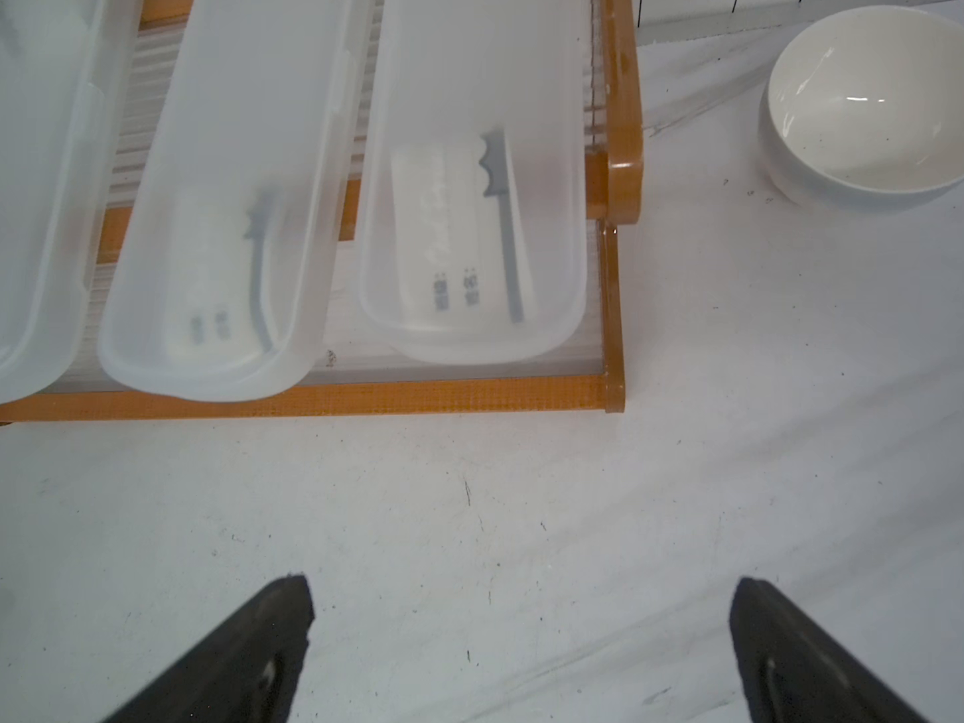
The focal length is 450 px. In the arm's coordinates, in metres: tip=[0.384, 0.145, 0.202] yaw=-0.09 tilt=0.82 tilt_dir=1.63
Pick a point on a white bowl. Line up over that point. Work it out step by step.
White bowl: pixel (884, 110)
Where the gripper would land: (573, 553)
Offset right in the picture ≈ 0.206 m
Offset up in the picture ≈ 0.250 m
Picture right, in the arm's axes = (cos(yaw), sin(yaw)) = (cos(-0.09), sin(-0.09)) = (0.996, -0.090)
Picture up, in the arm's axes = (-sin(yaw), cos(yaw)) = (0.090, 0.996)
Move = offset right · picture right + offset up · picture up = 0.206 · (0.996, -0.090) + 0.250 · (0.090, 0.996) = (0.228, 0.230) m
New position = tip + move = (0.384, 0.145) + (0.228, 0.230) = (0.612, 0.375) m
Distance to move = √(0.228² + 0.230²) = 0.324 m
Lined up already (within 0.02 m)? 0.324 ≥ 0.02, so no
